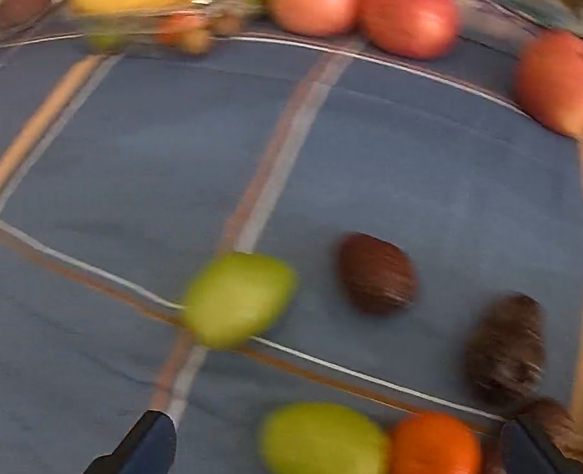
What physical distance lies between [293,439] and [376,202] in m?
0.128

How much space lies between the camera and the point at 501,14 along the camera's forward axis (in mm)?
265

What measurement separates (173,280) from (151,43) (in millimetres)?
224

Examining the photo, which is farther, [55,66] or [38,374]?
[55,66]

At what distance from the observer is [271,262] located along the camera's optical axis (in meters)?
0.167

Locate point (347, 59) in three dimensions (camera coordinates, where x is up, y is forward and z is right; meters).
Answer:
(0.133, 0.269, 0.038)

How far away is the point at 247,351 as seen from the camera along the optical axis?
0.171m

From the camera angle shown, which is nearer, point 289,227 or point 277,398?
point 277,398

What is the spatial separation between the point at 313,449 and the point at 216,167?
16.2 cm

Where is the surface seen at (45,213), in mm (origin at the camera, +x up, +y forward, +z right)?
(22, 220, -161)

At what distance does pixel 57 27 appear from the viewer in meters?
0.369

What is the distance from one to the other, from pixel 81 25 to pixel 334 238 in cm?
30.7

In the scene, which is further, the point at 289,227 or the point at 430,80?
the point at 430,80

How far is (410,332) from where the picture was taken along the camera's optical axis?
0.171 metres

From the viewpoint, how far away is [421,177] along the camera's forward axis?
21.1 centimetres

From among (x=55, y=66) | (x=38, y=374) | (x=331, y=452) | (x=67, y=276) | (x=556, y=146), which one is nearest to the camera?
(x=331, y=452)

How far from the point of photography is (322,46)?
0.920ft

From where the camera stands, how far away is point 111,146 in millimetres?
242

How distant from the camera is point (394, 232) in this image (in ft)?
0.644

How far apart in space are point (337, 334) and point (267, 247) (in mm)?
56

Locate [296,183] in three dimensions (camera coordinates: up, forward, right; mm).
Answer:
(29, 215, 3)

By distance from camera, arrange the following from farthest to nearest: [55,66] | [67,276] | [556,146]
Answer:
1. [55,66]
2. [556,146]
3. [67,276]

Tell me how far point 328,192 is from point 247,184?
0.045 meters
